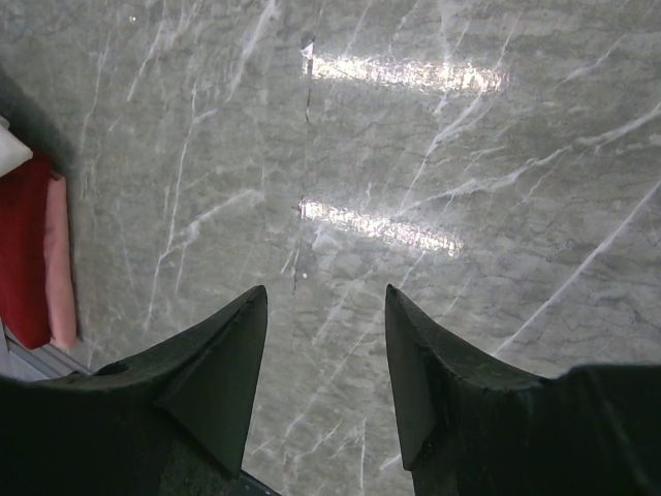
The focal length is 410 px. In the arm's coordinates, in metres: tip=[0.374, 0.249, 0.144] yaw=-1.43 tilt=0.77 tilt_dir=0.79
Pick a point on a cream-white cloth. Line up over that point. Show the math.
Cream-white cloth: at (14, 154)
Going straight down, the gripper lands at: (435, 225)
Offset right in the image: about -0.404 m
Offset up in the image: about 0.037 m
Image right, in the arm's axes = (cos(yaw), sin(yaw)) = (cos(-1.43), sin(-1.43)) = (0.140, -0.990)
Image up, in the arm's axes = (-sin(yaw), cos(yaw)) = (0.990, 0.140)
Move = offset right * image right + offset up * image up = -0.404 * (0.140, -0.990) + 0.037 * (0.990, 0.140) = (-0.020, 0.405) m
Target = tip + move = (0.374, 0.249) + (-0.020, 0.405) = (0.354, 0.654) m
Distance to move = sqrt((-0.020)^2 + 0.405^2) = 0.405 m
Lined up before the move (within 0.02 m)? 0.405 >= 0.02, so no
